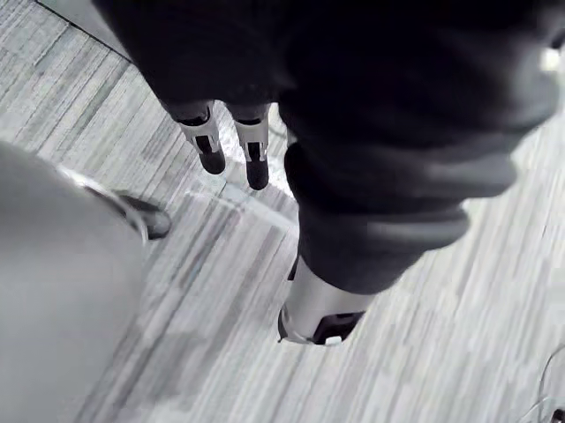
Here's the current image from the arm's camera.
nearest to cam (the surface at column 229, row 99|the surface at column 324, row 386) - the surface at column 229, row 99
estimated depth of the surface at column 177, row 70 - 7.2 cm
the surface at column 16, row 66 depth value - 47.1 cm
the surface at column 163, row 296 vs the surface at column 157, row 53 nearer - the surface at column 157, row 53
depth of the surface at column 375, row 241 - 7.0 cm
